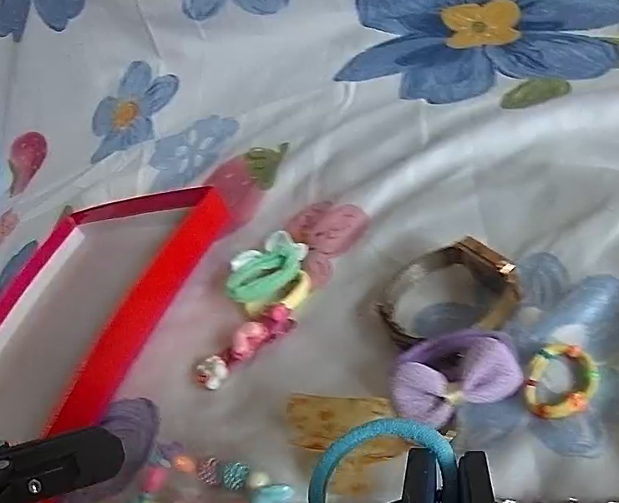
> How far back from the lens is point x=518, y=195? Report lengths in inches. Digits only.
10.0
> Tell me the distance from the camera to point x=140, y=396. Report lengths in inches. Digits only.
10.5
> Along the viewing direction, how far away is point x=30, y=293? Report lengths in inches. Digits only.
16.7
